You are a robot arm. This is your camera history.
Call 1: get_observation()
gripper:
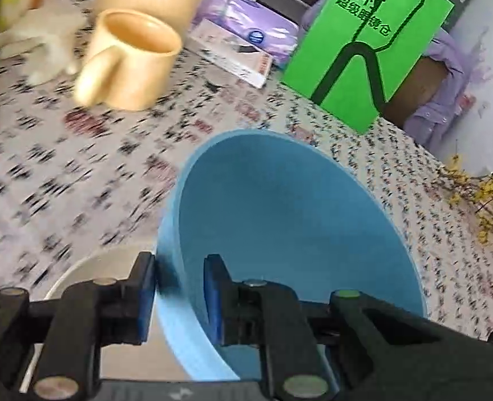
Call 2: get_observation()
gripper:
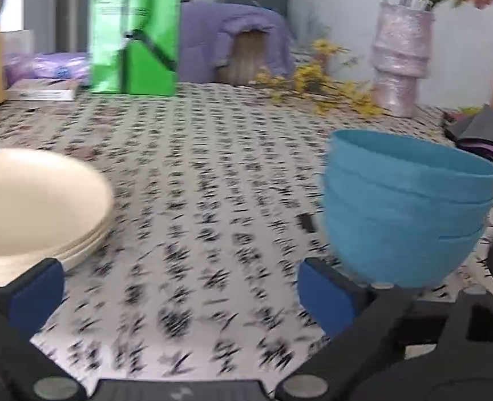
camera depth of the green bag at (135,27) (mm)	766
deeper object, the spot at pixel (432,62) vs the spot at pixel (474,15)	spot at pixel (432,62)
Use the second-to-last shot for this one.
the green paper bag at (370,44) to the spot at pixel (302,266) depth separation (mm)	386
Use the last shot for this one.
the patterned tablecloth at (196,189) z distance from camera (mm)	468
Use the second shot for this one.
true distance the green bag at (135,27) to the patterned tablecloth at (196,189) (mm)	468
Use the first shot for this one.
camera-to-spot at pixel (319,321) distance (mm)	100
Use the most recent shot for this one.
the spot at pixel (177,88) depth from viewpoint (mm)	892
